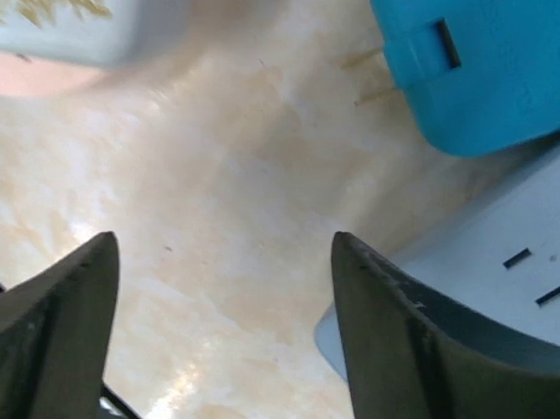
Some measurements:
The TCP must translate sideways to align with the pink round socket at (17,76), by 0.069 metres to the left.
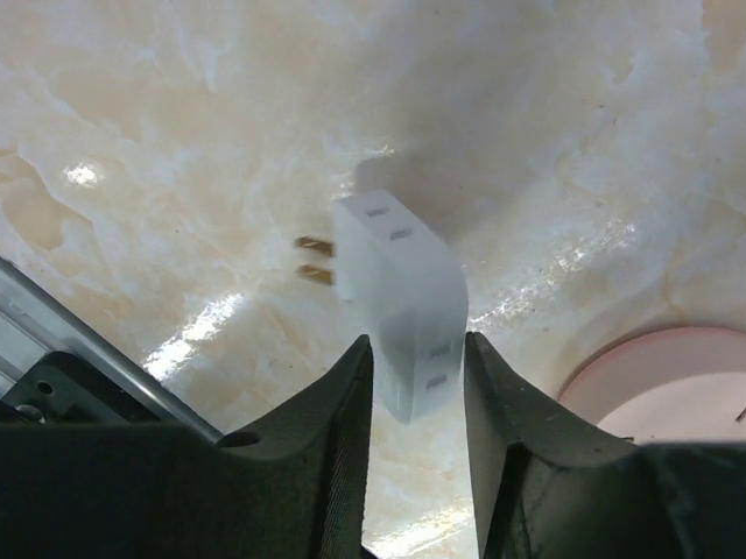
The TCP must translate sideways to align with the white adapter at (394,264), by 0.007 metres to the left.
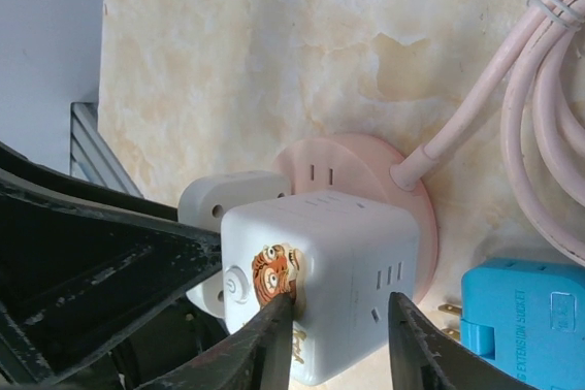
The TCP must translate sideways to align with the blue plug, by 0.073 metres to the right.
